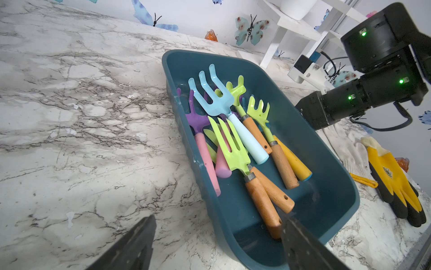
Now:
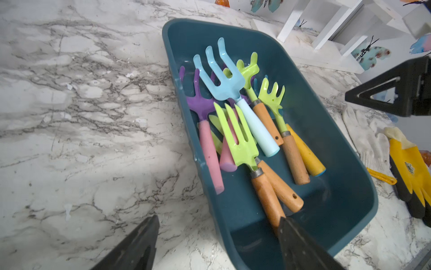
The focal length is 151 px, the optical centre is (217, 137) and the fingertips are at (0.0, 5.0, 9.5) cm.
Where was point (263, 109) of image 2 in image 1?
[251, 122]
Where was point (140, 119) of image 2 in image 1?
[140, 133]
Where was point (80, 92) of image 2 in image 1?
[85, 111]
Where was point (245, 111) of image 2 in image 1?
[236, 124]
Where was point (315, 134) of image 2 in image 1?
[300, 144]
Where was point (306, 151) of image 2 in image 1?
[293, 158]
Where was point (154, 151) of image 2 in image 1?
[154, 162]
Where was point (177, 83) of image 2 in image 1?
[176, 98]
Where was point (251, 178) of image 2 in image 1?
[245, 182]
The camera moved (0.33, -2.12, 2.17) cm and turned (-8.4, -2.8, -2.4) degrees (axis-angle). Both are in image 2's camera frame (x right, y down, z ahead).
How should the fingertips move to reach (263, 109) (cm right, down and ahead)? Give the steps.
Same point in image 1: (251, 122)
Lens distortion: small
Corrected for the turn = (251, 122) rotated by (8.4, 2.8, 2.4) degrees = (261, 100)
Shift in y = 100 - 109 = -9 px, too small to triangulate
Depth by eye ≈ 27.0 cm
Right of the camera ≈ 8.1 cm
Down from the camera ≈ -4.7 cm
Offset = (right, down, depth) - fingertips = (8.1, -4.7, 27.0) - (0.0, 5.0, 9.5) = (8.1, -9.7, 17.5) cm
Would closing now pinch that exact spot? no
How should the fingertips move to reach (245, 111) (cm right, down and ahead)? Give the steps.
Same point in image 1: (236, 124)
Lens distortion: small
Corrected for the turn = (236, 124) rotated by (8.4, 2.8, 2.4) degrees = (245, 102)
Shift in y = 102 - 111 = -9 px, too small to triangulate
Depth by eye ≈ 24.8 cm
Right of the camera ≈ 4.7 cm
Down from the camera ≈ -4.0 cm
Offset = (right, down, depth) - fingertips = (4.7, -4.0, 24.8) - (0.0, 5.0, 9.5) = (4.7, -9.0, 15.3) cm
Would closing now pinch that exact spot? no
